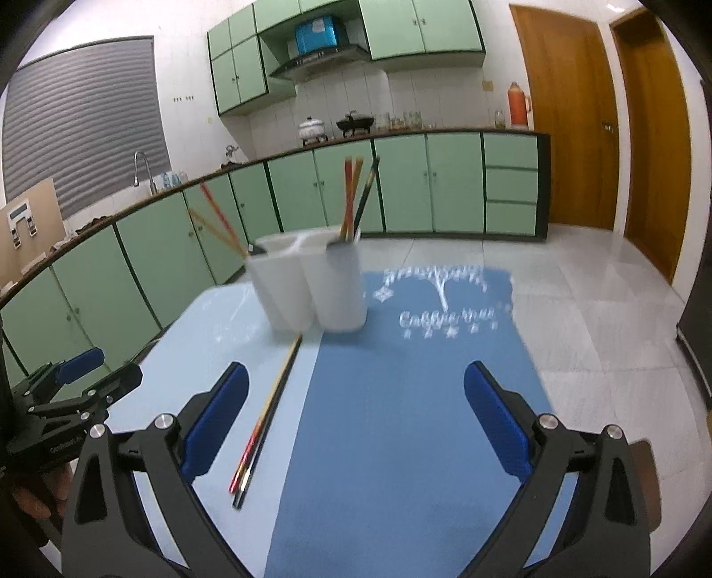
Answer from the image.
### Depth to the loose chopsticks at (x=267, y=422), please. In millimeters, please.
247 mm

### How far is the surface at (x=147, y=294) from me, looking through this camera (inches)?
47.1 in

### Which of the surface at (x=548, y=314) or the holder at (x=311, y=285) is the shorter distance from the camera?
the holder at (x=311, y=285)

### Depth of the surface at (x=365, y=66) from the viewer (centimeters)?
174.2 cm

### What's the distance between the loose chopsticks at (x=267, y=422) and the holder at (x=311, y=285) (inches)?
6.7 in

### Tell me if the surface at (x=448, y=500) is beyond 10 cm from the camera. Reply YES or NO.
YES

